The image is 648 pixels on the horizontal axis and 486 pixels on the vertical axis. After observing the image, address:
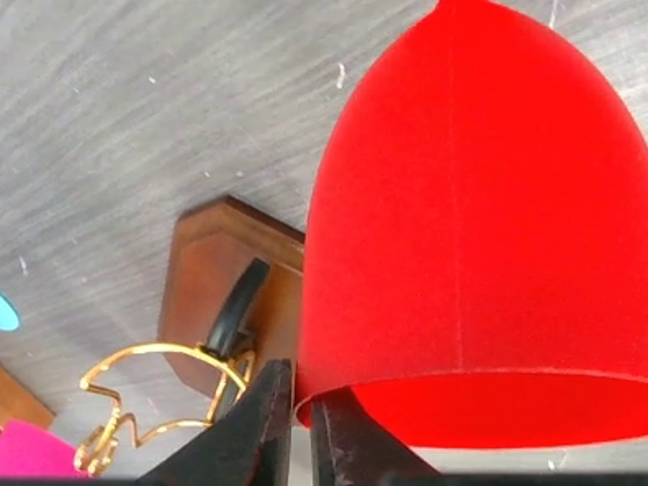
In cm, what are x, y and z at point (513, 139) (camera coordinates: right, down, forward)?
(3.3, -1.8, 11.4)

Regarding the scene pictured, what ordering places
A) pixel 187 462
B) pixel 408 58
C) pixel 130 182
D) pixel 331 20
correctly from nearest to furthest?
pixel 187 462 → pixel 408 58 → pixel 331 20 → pixel 130 182

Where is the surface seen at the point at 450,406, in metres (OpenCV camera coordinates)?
(0.033, 0.042, 0.163)

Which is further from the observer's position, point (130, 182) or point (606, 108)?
point (130, 182)

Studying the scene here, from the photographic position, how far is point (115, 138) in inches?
14.33

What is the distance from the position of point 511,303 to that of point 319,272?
0.136 ft

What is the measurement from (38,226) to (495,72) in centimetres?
41.2

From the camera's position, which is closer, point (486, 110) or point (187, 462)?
point (187, 462)

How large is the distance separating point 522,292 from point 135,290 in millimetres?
407

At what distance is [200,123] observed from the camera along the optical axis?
33.4 centimetres

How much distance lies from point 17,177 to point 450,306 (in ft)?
1.309

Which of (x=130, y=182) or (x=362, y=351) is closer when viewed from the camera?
(x=362, y=351)

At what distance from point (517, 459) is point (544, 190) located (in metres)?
0.373

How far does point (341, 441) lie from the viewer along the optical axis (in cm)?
9.3

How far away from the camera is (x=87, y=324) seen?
0.535 m

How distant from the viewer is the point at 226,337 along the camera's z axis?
0.302m

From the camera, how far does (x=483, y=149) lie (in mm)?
114

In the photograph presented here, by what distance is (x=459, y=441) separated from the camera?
16.3cm

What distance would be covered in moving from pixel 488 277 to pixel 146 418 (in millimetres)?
586

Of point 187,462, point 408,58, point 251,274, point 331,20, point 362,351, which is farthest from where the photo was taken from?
point 251,274

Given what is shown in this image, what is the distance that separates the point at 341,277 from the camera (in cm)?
11.9

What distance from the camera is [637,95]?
245 mm

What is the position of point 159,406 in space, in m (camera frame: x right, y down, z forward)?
(-0.155, 0.155, 0.593)
